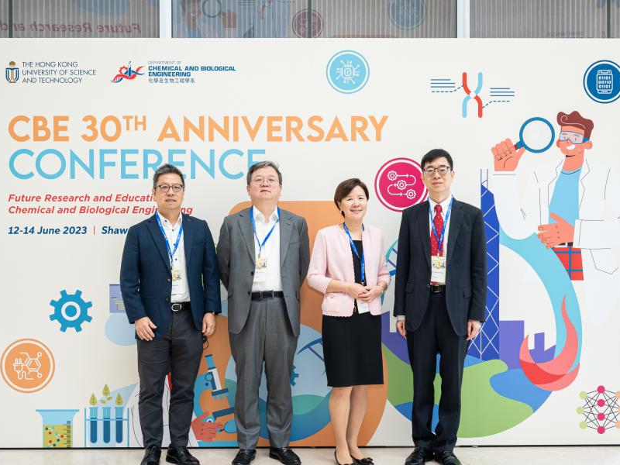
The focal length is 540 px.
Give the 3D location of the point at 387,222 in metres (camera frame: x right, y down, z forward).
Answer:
(0.53, -0.07, 3.70)

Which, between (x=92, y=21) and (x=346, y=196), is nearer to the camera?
(x=346, y=196)

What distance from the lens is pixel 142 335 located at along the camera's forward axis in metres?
3.20

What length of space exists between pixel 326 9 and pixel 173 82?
136cm

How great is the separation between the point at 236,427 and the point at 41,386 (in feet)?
4.51

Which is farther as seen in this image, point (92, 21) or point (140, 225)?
point (92, 21)

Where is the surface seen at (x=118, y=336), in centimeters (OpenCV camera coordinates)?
(-130, 70, 363)

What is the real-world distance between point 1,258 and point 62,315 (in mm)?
559

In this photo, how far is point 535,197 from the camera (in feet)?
12.2

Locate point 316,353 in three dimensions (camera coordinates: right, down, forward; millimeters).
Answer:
(44, 819, 3673)

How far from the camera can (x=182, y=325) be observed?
10.7ft

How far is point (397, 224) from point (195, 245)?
137cm

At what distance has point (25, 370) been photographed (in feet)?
11.8

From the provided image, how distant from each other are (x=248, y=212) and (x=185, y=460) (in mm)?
1575

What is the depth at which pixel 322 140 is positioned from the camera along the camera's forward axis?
3672 millimetres

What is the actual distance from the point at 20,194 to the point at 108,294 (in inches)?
35.5

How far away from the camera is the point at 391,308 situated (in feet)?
12.1

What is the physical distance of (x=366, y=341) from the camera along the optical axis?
126 inches

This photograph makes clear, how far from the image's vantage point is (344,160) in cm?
368

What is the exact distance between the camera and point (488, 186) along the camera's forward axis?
3706 mm
